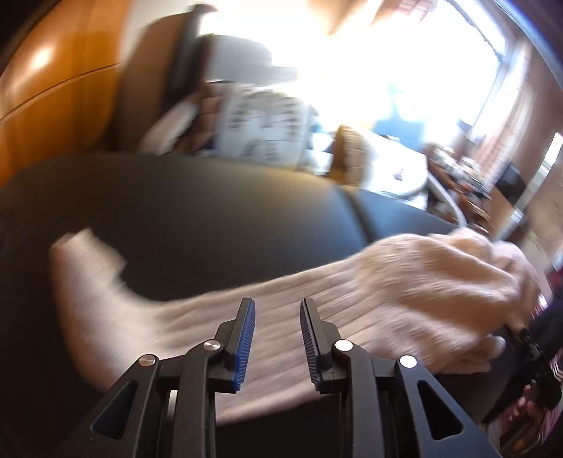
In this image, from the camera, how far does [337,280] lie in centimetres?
20.8

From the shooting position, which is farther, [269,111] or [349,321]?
[269,111]

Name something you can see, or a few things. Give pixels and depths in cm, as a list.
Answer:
- stretched sleeve [176, 327]: 15.2 cm

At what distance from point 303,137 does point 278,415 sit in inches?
30.83

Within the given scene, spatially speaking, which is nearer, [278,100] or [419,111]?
[278,100]

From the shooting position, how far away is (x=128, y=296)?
15.8 centimetres

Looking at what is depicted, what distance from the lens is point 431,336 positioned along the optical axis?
14.8cm

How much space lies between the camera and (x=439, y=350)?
0.136 m

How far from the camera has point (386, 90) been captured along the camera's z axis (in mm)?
718

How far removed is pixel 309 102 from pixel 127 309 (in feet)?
2.642

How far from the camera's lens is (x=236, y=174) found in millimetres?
319

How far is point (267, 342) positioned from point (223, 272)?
0.082 m

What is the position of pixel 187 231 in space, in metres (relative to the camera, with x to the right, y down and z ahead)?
(-0.101, -0.016, 0.226)

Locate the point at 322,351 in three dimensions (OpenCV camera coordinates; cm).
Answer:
(1.7, 3.9, 7.3)

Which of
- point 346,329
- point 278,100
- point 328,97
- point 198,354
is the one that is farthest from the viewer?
point 328,97

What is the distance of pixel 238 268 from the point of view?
0.689 feet

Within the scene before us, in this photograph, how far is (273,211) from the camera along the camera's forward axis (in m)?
0.281

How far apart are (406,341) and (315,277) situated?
0.353ft
